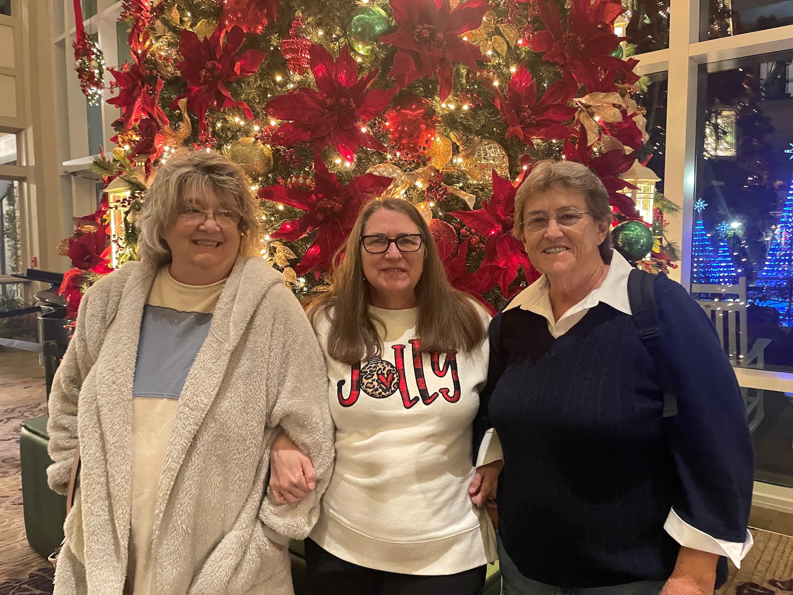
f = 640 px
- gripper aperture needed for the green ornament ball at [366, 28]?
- 0.1 meters
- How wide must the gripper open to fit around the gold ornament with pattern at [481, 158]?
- 0.1 meters
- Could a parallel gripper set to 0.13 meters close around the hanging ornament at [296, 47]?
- Yes
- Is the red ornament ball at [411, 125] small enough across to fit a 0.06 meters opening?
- No
